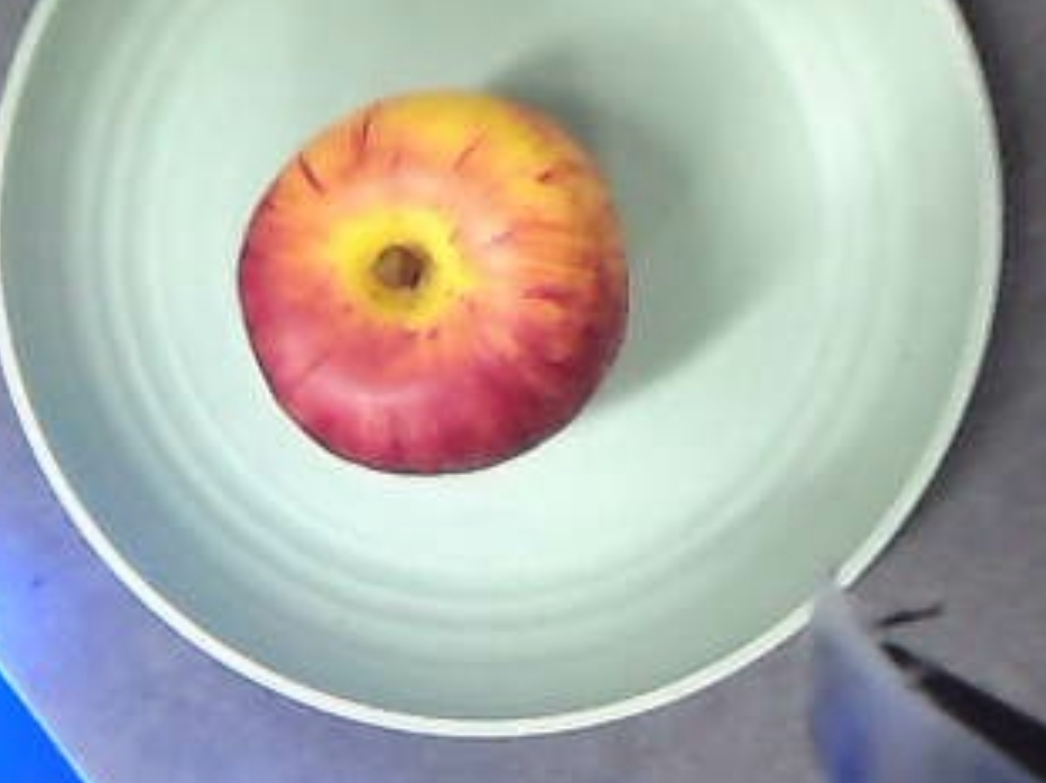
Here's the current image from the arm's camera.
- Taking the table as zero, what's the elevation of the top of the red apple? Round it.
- about 7cm
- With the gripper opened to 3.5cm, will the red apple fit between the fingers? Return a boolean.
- false
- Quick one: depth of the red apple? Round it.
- about 26cm
